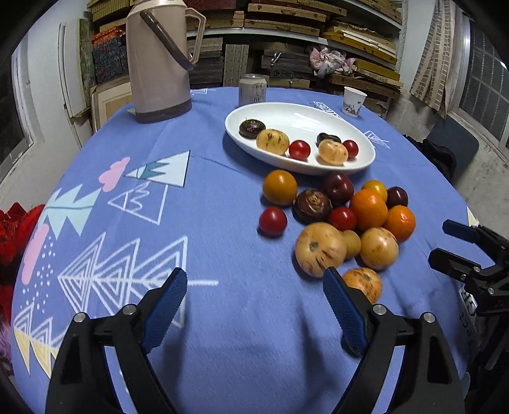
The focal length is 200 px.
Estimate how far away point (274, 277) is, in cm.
16.5
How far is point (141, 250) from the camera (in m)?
0.170
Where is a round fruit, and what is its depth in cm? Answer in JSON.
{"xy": [280, 184], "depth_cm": 20.0}
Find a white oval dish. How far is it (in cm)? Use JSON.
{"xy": [303, 122], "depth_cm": 37.3}
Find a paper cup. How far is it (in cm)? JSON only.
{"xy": [354, 98], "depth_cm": 44.0}
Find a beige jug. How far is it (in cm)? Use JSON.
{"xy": [172, 88], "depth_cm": 35.0}
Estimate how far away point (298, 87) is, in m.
1.211
